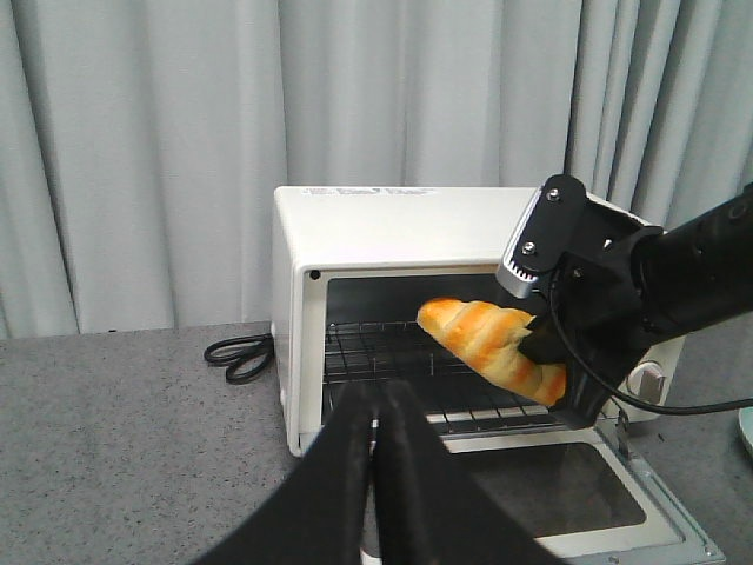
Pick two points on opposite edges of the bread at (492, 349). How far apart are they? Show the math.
True size ≈ 5.8 cm
Edges: (477, 371), (521, 311)
Size in pixels = √((521 − 477)² + (371 − 311)²) = 74 px
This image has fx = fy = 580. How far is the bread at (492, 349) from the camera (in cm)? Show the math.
Distance = focal length × true size / size in pixels = 580 × 5.8 / 74 = 45.5 cm
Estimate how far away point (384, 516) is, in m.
0.089
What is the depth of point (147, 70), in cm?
60.9
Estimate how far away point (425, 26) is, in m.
0.667
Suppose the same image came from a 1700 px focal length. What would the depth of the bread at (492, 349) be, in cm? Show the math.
Distance = focal length × true size / size in pixels = 1700 × 5.8 / 74 = 133.2 cm
